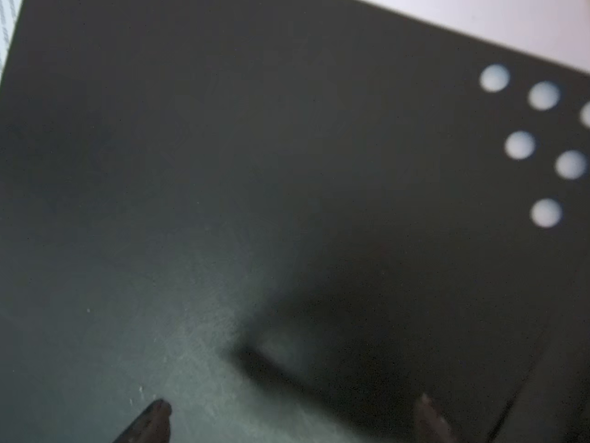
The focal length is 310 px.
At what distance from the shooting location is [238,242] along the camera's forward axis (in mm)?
117

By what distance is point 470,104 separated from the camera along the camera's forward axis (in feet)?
0.34

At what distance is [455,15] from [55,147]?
16.3 centimetres

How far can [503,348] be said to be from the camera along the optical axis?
3.84 inches

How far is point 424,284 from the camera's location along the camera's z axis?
10.3cm

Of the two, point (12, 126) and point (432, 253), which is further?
point (12, 126)

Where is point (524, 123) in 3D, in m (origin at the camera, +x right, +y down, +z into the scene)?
(0.071, -0.028, 0.099)

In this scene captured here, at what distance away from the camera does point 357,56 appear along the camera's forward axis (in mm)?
110

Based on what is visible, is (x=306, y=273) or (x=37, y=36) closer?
(x=306, y=273)

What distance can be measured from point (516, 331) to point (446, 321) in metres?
0.02

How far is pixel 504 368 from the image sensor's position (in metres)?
0.10

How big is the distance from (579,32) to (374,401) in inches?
4.96

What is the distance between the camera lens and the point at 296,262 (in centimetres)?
11.2

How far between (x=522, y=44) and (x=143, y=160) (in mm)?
138

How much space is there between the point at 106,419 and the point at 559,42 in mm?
210

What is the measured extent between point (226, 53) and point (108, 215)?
7.8cm

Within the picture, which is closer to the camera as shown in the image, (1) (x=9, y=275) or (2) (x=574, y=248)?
(2) (x=574, y=248)

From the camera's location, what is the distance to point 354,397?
0.11 meters

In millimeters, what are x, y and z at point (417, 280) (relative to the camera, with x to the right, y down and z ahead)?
(41, 19, 104)

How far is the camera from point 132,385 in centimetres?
12.5

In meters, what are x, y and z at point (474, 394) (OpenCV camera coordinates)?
(0.058, 0.053, 0.099)
